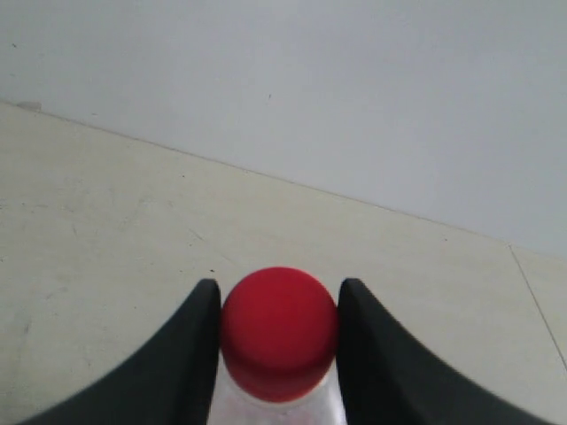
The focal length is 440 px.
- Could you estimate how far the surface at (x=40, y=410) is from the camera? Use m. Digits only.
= 0.269
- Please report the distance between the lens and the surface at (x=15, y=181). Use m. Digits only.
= 0.371
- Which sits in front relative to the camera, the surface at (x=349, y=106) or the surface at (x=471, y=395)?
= surface at (x=471, y=395)
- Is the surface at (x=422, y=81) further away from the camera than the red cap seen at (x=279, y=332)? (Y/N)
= Y
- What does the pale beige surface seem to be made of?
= It looks like light-coloured wood or a wood-like board.
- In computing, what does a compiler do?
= It translates source code written in a programming language into a lower-level form, such as machine code.
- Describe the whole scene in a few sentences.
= Two dark gripper fingers reach in from the bottom, on either side of a round, glossy red object with something pale beneath it. Behind it is a mostly bare beige surface that meets a plain, light grey-white area at the top.
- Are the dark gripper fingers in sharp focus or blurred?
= They are blurred, especially toward the bottom of the photo.
